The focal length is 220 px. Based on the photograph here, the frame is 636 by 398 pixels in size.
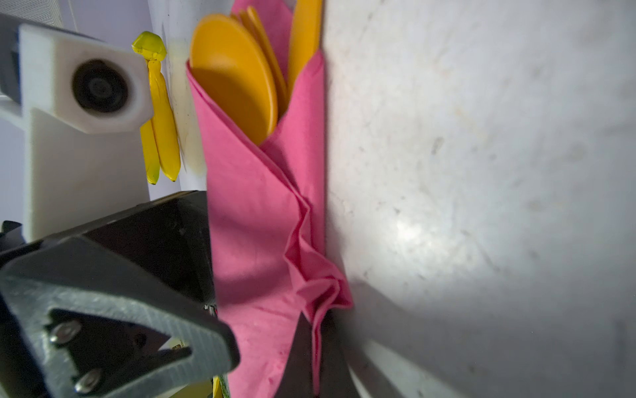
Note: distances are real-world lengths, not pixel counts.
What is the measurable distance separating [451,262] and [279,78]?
7.3cm

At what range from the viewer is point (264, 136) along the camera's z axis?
84 mm

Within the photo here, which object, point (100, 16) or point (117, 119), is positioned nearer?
point (117, 119)

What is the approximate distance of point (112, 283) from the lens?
0.07 metres

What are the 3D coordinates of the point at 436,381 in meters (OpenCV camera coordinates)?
(0.033, 0.048, 0.060)

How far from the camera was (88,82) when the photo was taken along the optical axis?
9.1cm

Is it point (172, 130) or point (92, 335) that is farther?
point (172, 130)

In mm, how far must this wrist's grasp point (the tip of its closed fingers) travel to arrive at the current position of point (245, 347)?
49

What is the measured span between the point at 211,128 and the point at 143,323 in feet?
0.23

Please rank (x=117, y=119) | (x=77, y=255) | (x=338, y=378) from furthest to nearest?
(x=117, y=119)
(x=77, y=255)
(x=338, y=378)

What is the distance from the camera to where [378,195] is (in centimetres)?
6.3

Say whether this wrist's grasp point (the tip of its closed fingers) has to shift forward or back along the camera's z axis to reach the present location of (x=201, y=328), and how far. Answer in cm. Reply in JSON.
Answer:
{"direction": "back", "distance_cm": 2.5}

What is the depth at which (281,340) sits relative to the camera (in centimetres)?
10.7

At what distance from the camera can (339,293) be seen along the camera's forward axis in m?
0.08

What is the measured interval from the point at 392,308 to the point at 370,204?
0.03 metres

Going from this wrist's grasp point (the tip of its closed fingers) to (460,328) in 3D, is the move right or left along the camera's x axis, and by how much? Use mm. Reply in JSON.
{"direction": "right", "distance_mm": 35}

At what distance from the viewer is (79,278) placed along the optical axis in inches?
2.92

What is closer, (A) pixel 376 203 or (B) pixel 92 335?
(A) pixel 376 203

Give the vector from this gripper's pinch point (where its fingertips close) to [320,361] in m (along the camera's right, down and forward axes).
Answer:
(0.003, -0.001, -0.024)

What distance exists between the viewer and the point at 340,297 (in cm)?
8.4

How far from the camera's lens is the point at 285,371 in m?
0.06

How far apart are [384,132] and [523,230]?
0.03 metres

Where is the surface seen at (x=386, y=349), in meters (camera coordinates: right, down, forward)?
(0.024, 0.048, 0.074)

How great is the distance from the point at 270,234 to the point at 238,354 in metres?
0.04

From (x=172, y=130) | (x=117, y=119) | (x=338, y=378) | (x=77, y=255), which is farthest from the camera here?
(x=172, y=130)

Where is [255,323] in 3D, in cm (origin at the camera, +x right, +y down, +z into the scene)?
(-3.0, 6.2, 11.2)
